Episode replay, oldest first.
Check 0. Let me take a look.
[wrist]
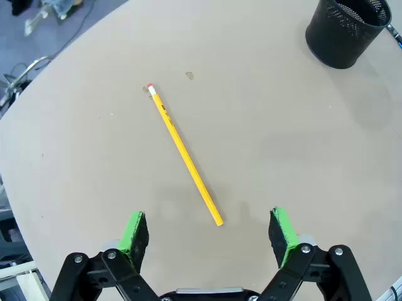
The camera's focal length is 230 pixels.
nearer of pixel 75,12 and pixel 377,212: pixel 377,212
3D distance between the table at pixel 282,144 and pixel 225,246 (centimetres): 13.1
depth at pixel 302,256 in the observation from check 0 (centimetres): 9.3
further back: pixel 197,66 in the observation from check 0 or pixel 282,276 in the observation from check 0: pixel 197,66 in the observation from check 0
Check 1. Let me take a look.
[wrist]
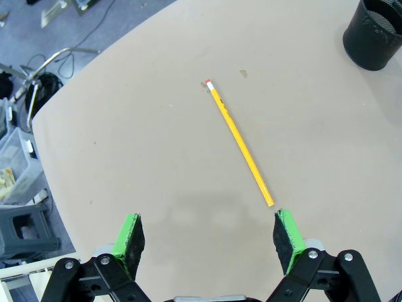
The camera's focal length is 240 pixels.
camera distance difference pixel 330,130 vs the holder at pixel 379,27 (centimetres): 9.0
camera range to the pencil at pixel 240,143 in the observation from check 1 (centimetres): 30.4
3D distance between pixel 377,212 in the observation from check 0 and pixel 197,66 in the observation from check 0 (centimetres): 29.1
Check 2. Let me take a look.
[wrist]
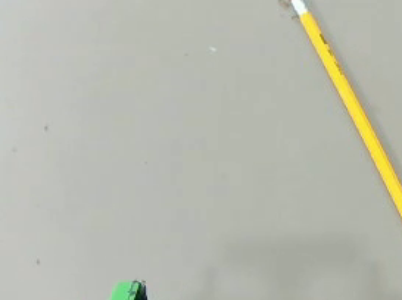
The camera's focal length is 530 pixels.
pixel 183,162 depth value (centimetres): 34.0
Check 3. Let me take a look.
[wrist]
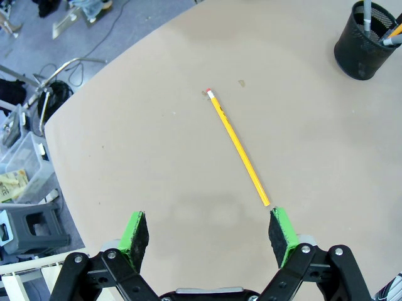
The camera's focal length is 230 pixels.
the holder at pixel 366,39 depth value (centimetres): 19.5
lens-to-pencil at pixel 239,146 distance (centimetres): 30.6
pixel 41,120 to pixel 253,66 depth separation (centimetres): 109.3
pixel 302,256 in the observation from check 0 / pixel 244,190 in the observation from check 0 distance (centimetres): 15.0
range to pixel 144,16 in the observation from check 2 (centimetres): 36.4
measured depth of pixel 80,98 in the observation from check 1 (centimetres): 38.1
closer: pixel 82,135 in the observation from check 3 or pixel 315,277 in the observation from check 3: pixel 315,277 in the observation from check 3
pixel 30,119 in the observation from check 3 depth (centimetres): 159.3
